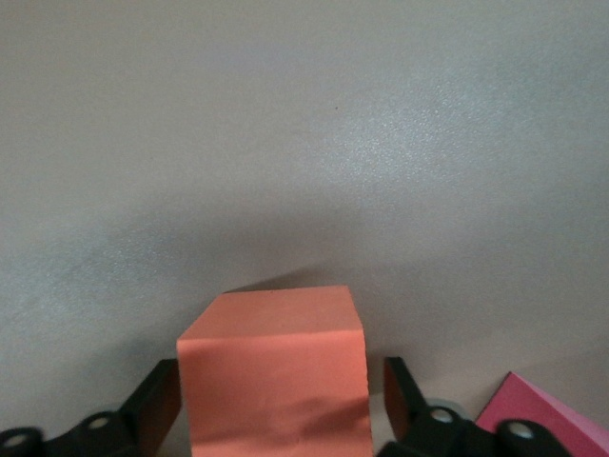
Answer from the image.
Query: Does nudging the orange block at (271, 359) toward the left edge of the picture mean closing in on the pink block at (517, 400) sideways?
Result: no
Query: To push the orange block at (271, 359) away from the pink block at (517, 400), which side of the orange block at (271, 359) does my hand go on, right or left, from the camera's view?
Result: right
